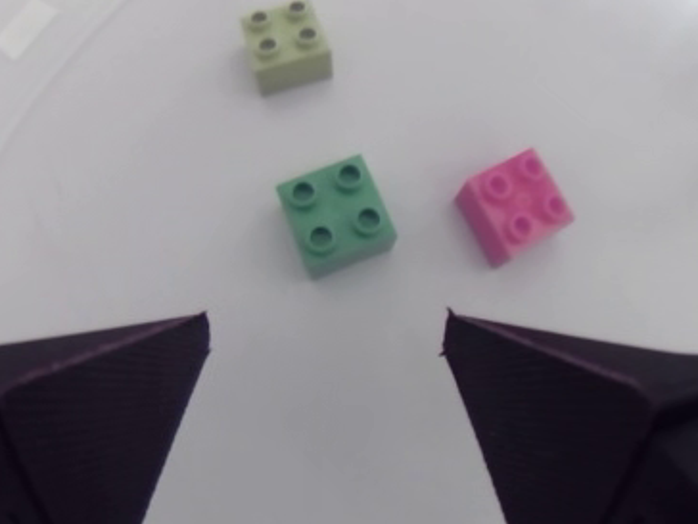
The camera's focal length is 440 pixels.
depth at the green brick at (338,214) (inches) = 5.6
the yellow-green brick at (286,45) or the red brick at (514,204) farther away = yellow-green brick
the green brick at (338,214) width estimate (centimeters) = 3.1
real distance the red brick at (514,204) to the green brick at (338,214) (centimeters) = 6.1
